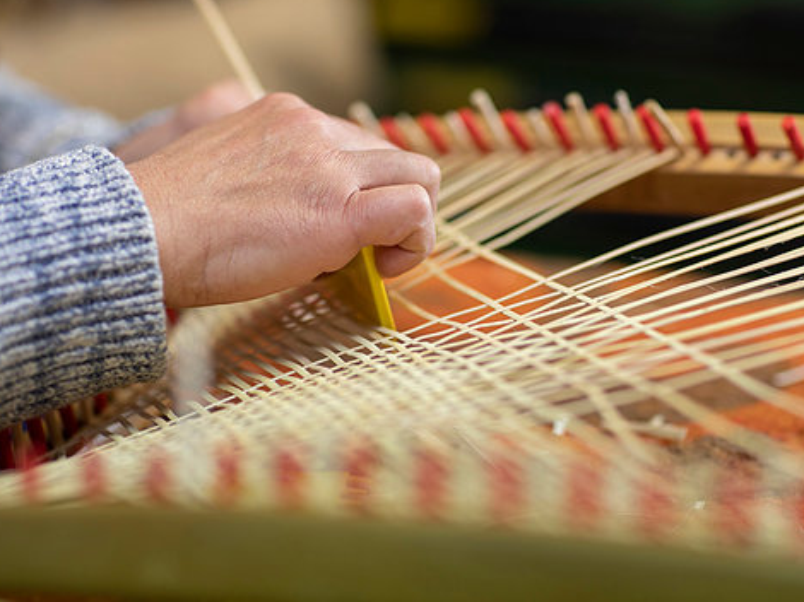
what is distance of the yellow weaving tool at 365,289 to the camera 22.3 inches
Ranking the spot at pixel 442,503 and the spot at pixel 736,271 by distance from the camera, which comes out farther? the spot at pixel 736,271
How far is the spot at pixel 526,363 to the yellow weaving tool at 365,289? 3.4 inches
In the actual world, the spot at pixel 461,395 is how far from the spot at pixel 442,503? 3.1 inches
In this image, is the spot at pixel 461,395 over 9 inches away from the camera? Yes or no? yes
